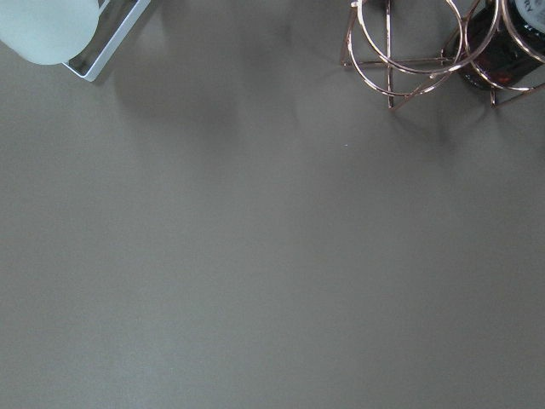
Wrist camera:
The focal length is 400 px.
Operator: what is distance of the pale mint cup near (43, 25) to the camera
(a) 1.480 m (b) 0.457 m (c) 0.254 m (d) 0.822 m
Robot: (c) 0.254 m
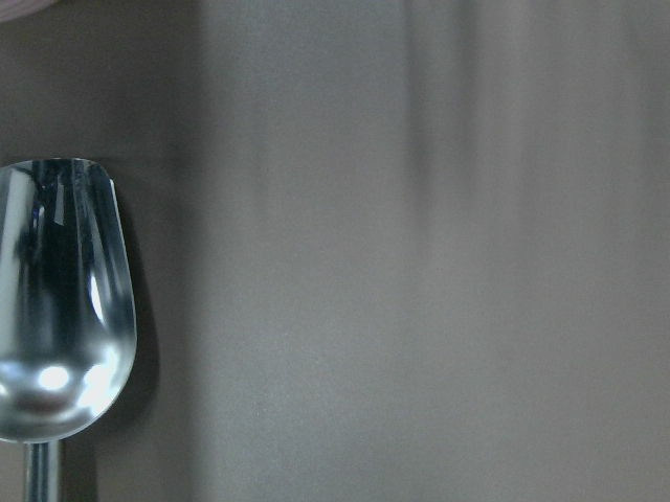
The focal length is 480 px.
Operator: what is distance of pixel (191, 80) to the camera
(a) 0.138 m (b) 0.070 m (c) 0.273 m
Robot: (c) 0.273 m
